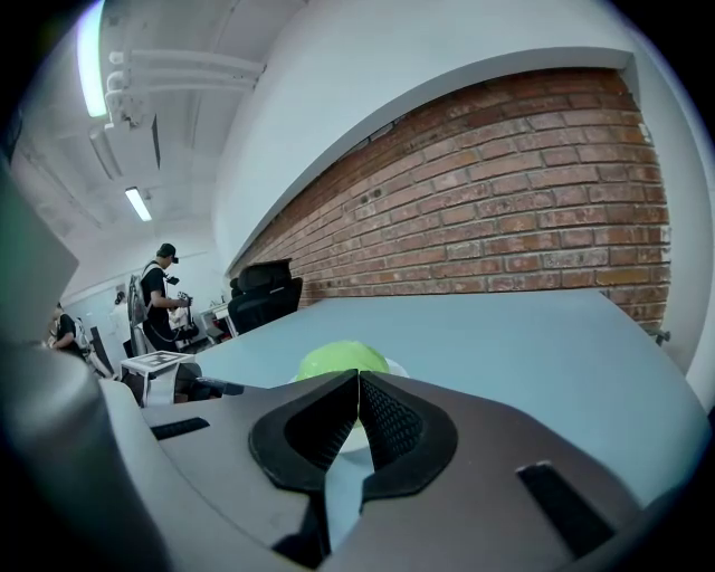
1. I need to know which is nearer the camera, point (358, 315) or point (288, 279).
point (358, 315)
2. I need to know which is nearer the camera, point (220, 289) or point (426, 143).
point (426, 143)
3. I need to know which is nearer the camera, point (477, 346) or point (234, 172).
point (477, 346)
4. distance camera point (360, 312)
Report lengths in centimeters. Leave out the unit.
60.6
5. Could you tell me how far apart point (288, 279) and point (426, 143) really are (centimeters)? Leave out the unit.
91.4
